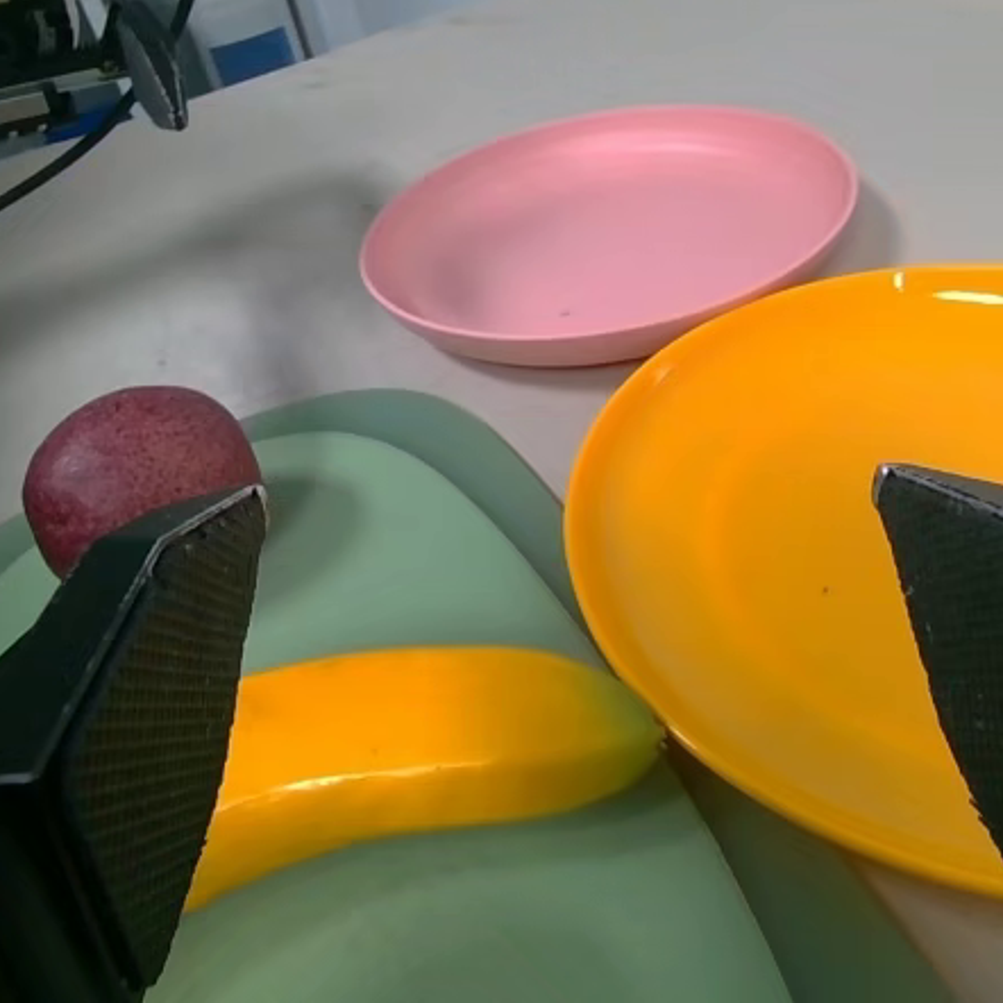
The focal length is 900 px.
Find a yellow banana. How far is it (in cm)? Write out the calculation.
Pixel: (402, 740)
Edges: (379, 652), (425, 828)
Apparent size = √((425 − 379)² + (828 − 652)²) = 182 px
Actual size ≈ 3.6 cm
Depth = focal length × actual size ÷ apparent size = 900 × 3.6 ÷ 182 = 17.8 cm
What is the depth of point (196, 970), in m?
0.176
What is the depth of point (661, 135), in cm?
41.0
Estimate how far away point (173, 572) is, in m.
0.075
